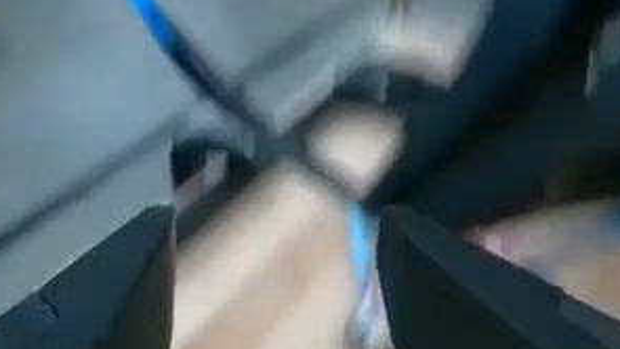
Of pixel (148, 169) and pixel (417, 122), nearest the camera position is pixel (417, 122).
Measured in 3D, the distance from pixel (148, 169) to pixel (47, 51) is 1.04 m.
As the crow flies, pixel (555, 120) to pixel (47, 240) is 1.85 m.
